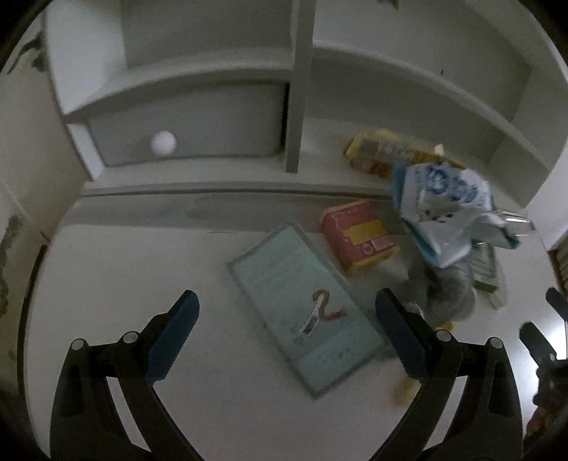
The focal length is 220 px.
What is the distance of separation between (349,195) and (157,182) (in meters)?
0.20

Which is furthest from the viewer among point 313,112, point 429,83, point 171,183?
point 313,112

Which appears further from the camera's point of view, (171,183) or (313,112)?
(313,112)

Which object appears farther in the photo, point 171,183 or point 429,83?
point 171,183

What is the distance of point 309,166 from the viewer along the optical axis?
8.59 inches

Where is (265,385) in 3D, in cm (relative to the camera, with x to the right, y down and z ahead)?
(-1.3, 10.6, 12.6)

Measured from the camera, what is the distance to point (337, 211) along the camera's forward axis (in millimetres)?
162

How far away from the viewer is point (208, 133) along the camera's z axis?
0.627 ft

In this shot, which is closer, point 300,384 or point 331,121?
point 300,384

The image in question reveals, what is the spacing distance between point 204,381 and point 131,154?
249 millimetres

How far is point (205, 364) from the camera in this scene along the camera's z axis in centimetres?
13.2

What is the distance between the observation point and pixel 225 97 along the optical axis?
0.16m

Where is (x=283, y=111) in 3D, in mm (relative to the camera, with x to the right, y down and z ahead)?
(0, -115, 179)

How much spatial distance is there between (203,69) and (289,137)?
96 millimetres

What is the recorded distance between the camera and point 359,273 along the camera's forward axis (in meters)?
0.15

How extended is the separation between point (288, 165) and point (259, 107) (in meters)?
0.06

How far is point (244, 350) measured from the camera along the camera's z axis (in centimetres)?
14.0

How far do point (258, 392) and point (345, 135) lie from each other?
1.000 ft

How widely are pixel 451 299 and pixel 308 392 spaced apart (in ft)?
0.39

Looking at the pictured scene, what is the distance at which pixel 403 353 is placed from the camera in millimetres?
74

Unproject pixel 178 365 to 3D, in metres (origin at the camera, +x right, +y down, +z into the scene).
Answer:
(-0.079, 0.098, 0.129)

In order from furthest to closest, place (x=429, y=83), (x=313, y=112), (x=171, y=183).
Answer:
(x=313, y=112) → (x=171, y=183) → (x=429, y=83)

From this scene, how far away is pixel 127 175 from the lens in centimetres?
20.5
